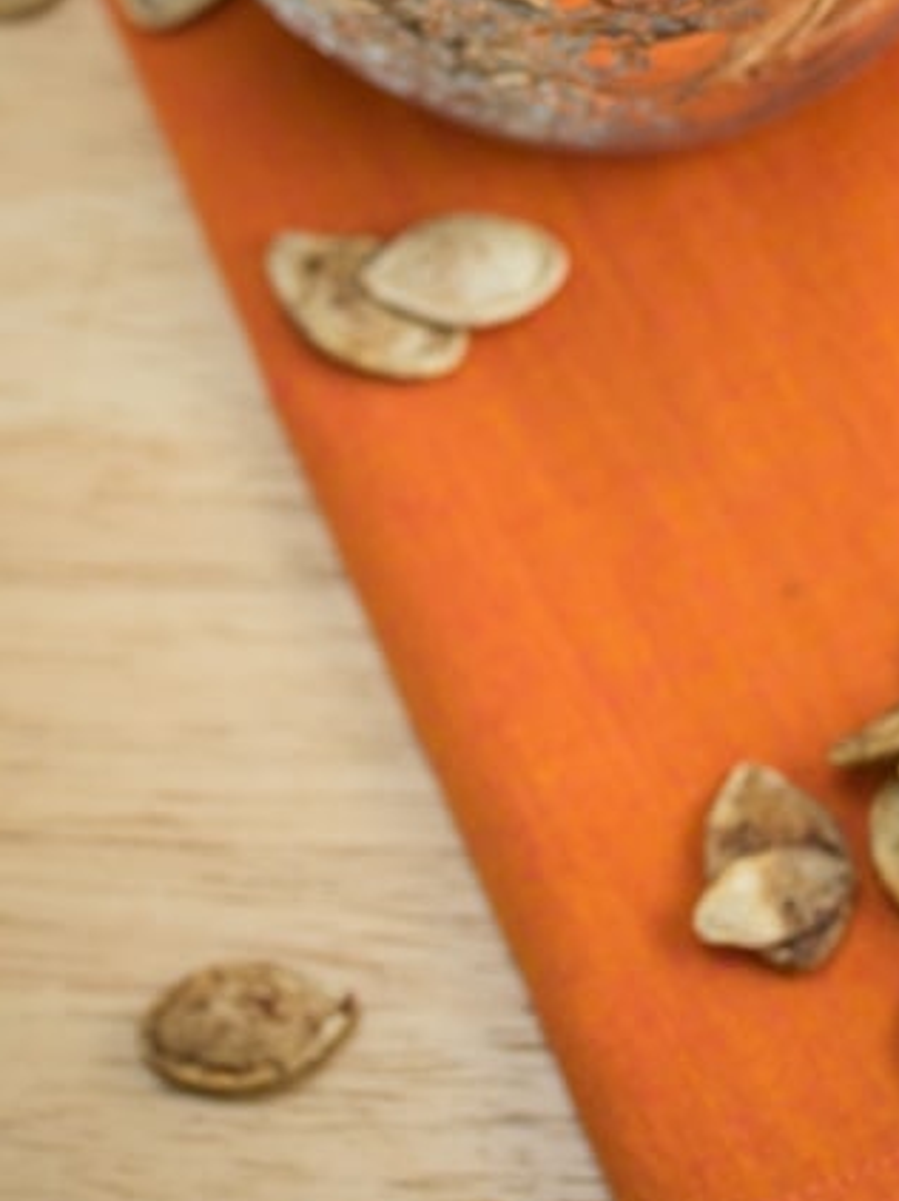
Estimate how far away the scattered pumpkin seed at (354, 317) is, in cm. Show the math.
Edges: (286, 234), (430, 383)
Physical size ≈ 2.1 cm
Size in the image = sqrt((430 - 286)^2 + (383 - 234)^2) = 207 px
Focal length ≈ 6350 px
Depth = focal length * physical size / size in the image = 6350 * 2.1 / 207 = 64.4 cm
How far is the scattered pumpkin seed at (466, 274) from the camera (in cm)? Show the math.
Edges: (361, 271), (571, 271)
Physical size ≈ 2.1 cm
Size in the image = 571 - 361 = 210 px
Depth = focal length * physical size / size in the image = 6350 * 2.1 / 210 = 63.5 cm
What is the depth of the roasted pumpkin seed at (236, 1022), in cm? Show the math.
Edges: (140, 1026), (358, 1025)
Physical size ≈ 2.2 cm
Size in the image = sqrt((358 - 140)^2 + (1026 - 1025)^2) = 218 px
Depth = focal length * physical size / size in the image = 6350 * 2.2 / 218 = 64.1 cm
